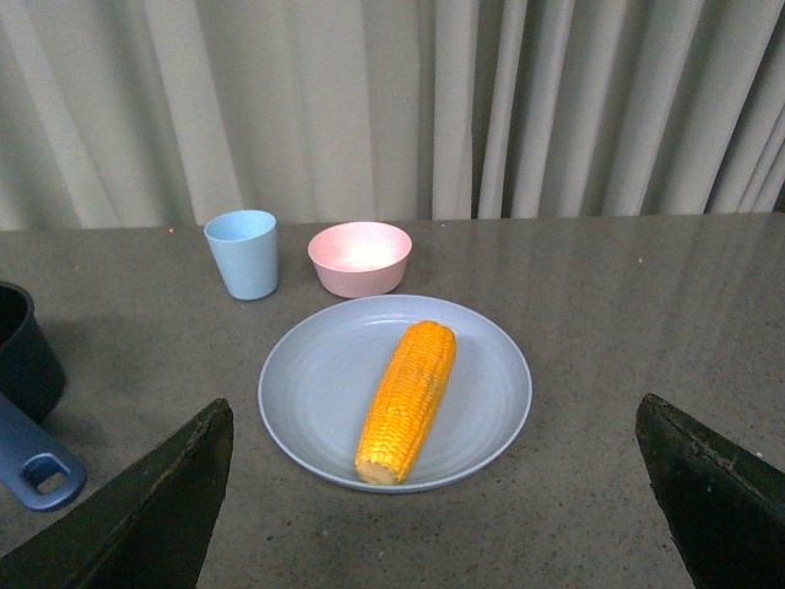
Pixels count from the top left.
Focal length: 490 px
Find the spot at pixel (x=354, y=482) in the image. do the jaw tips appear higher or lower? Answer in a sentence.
In the image, the jaw tips appear higher than the spot at pixel (x=354, y=482).
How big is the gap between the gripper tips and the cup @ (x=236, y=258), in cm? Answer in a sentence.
From the fingertips, the distance to the cup @ (x=236, y=258) comes to 44.7 cm.
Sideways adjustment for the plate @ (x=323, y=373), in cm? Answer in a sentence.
To line the gripper up with the plate @ (x=323, y=373), it needs to move 7.1 cm left.
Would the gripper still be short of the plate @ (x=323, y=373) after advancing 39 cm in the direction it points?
No
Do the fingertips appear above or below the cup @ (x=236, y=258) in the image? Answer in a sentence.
The fingertips appear below the cup @ (x=236, y=258) in the image.
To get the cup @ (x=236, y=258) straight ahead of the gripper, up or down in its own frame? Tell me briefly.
Go down.
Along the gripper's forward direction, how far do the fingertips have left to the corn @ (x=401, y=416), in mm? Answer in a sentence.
The along-axis distance from the fingertips to the corn @ (x=401, y=416) works out to 179 mm.
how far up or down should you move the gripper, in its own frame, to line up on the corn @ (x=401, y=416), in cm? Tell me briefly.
Shift 17.2 cm down.
